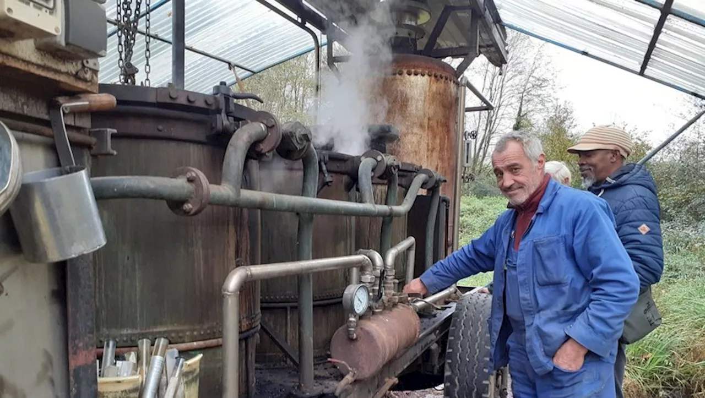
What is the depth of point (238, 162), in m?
1.95
